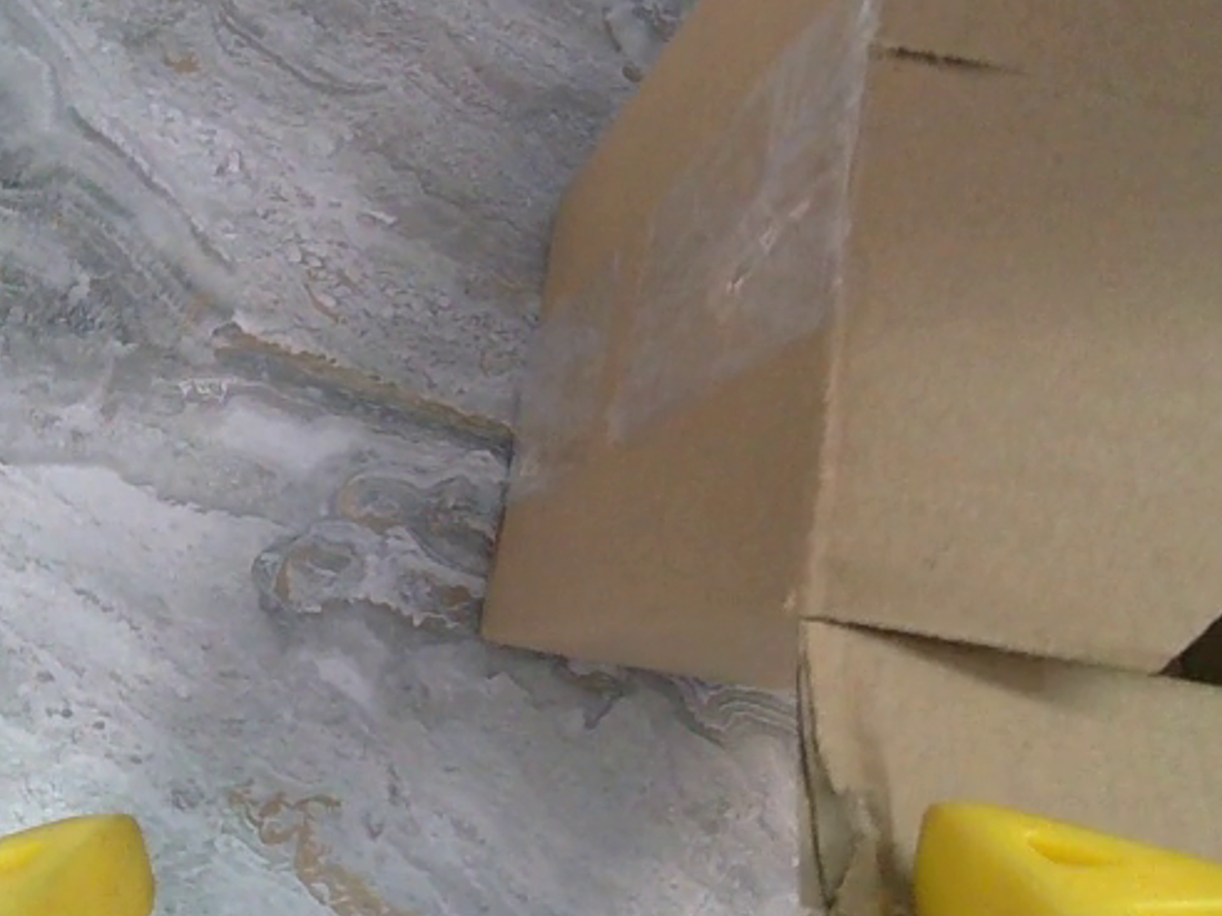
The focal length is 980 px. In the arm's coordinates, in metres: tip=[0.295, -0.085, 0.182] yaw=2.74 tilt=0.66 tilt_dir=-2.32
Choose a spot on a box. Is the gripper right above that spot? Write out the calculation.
Box: pixel (917, 332)
Going straight down, the gripper lands at: (357, 737)
Offset right in the image ≈ 0.050 m
Offset up in the image ≈ 0.059 m
Image right, in the arm's axes = (cos(yaw), sin(yaw)) = (cos(2.74), sin(2.74)) = (-0.920, 0.391)
Image up, in the arm's axes = (-sin(yaw), cos(yaw)) = (-0.391, -0.920)
Move = offset right × image right + offset up × image up = 0.050 × (-0.920, 0.391) + 0.059 × (-0.391, -0.920) = (-0.069, -0.035) m
Goal = tip + move = (0.295, -0.085) + (-0.069, -0.035) = (0.226, -0.120) m
Distance to move = √((-0.069)² + (-0.035)²) = 0.077 m
Lined up (within 0.02 m)? 0.077 ≥ 0.02, so no
